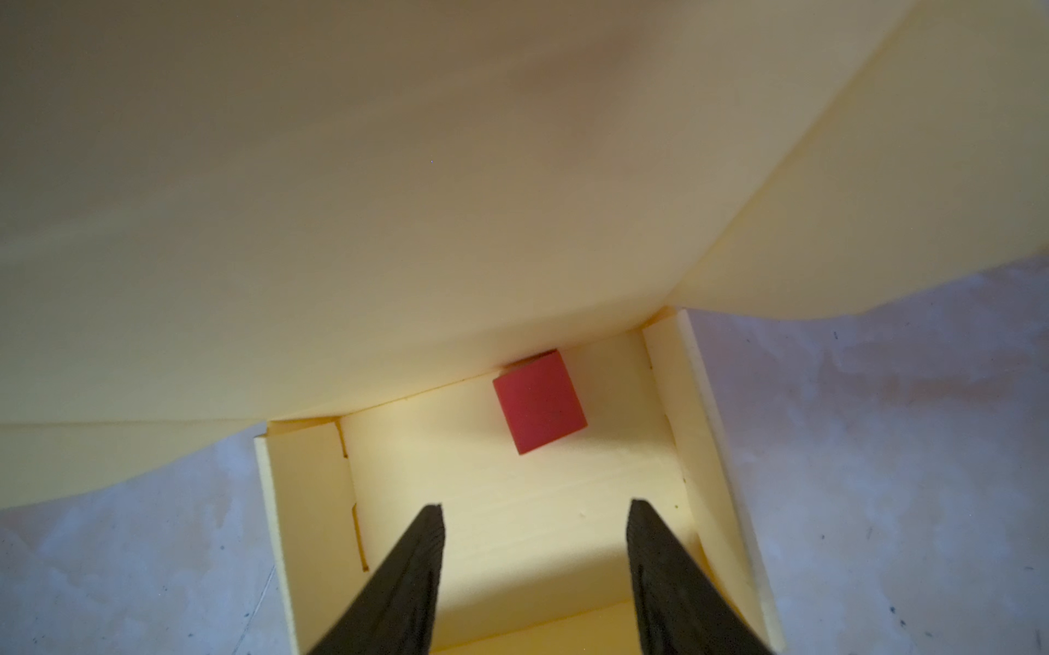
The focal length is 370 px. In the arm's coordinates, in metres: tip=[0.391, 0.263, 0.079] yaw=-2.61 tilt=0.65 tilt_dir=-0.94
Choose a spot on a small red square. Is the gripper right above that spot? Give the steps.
Small red square: pixel (533, 389)
Going straight down, the gripper lands at: (539, 472)
Error right in the picture: about 0.000 m
Error up in the picture: about 0.033 m
Picture right, in the arm's axes = (cos(yaw), sin(yaw)) = (cos(-2.61), sin(-2.61)) = (-0.862, -0.507)
Picture up, in the arm's axes = (-sin(yaw), cos(yaw)) = (0.507, -0.862)
Move = error right * picture right + error up * picture up = 0.000 * (-0.862, -0.507) + 0.033 * (0.507, -0.862) = (0.017, -0.028) m
Goal = tip + move = (0.391, 0.263) + (0.017, -0.028) = (0.408, 0.235) m
Distance to move = sqrt(0.017^2 + (-0.028)^2) = 0.033 m
Lined up (within 0.02 m)? 0.033 >= 0.02, so no
